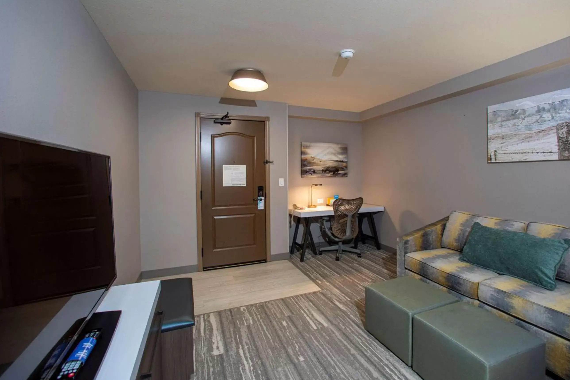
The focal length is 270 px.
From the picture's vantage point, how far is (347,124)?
16.7 feet

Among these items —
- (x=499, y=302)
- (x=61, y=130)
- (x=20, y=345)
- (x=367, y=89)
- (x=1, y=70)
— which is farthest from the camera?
(x=367, y=89)

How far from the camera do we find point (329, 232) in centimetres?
432

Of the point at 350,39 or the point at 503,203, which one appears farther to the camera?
the point at 503,203

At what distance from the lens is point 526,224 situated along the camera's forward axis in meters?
2.43

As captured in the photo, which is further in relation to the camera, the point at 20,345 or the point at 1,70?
the point at 1,70

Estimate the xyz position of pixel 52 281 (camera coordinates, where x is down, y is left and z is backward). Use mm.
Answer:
(299, 764, -976)

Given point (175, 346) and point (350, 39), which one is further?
point (350, 39)

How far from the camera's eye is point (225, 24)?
6.52ft

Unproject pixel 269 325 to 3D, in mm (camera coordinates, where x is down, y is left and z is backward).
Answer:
(1229, 135, -2570)

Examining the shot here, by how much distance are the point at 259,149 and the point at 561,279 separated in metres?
3.56

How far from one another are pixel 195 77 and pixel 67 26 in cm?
157

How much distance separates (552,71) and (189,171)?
4.15 m

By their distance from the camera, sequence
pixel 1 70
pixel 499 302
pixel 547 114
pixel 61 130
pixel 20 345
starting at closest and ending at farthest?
pixel 20 345 < pixel 1 70 < pixel 61 130 < pixel 499 302 < pixel 547 114

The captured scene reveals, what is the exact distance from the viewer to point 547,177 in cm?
240

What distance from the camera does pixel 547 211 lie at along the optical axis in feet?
7.94

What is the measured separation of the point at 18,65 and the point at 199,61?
1705mm

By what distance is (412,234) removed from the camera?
307cm

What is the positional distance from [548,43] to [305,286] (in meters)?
3.36

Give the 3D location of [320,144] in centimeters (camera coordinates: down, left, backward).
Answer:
(-84, -66, -488)

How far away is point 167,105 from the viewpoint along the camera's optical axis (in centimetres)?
371

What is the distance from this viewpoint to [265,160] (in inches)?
164

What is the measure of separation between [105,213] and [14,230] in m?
0.85
